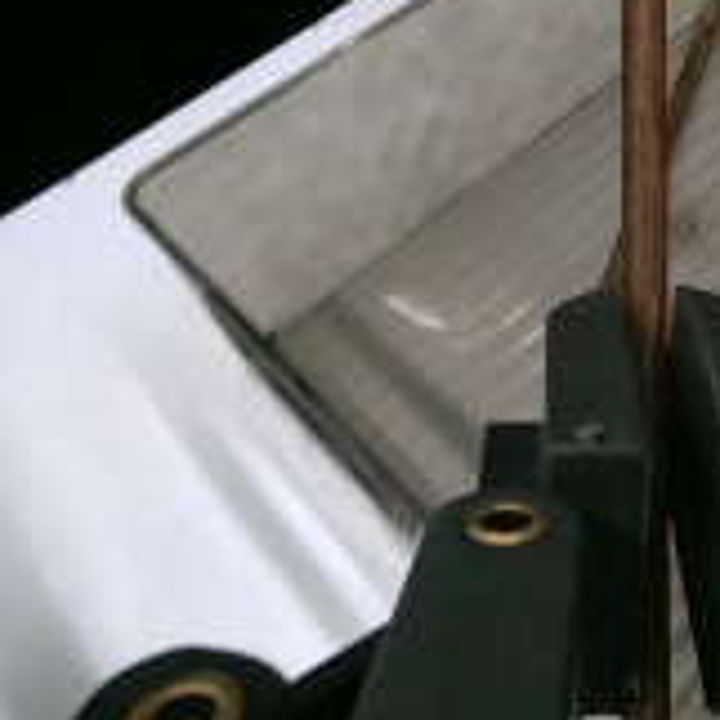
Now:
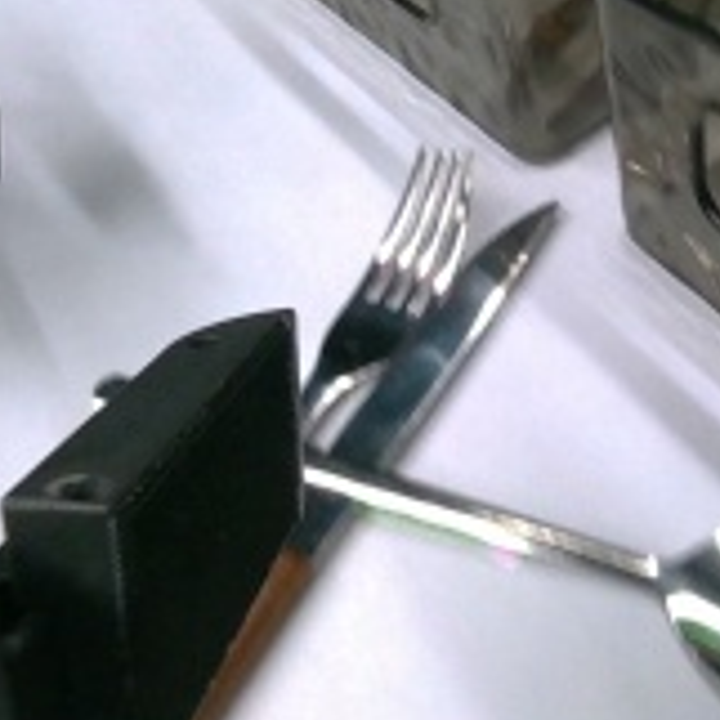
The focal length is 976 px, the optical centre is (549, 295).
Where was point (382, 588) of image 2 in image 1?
out of view
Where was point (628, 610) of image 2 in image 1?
out of view
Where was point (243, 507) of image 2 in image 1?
on the gripper
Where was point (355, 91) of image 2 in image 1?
[330, 548]
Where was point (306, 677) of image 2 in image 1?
out of view
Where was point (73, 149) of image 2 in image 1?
[15, 635]
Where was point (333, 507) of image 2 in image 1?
out of view
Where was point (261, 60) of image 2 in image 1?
[221, 492]
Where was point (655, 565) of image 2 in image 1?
out of view
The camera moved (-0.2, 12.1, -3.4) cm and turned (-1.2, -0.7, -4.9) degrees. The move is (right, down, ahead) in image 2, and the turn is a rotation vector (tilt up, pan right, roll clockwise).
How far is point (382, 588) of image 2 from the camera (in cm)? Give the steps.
In image 1: out of view, so can't triangulate
Depth by eye ~ 19.3 cm
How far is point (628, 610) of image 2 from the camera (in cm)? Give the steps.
In image 1: out of view, so can't triangulate
Depth by eye ~ 18.2 cm
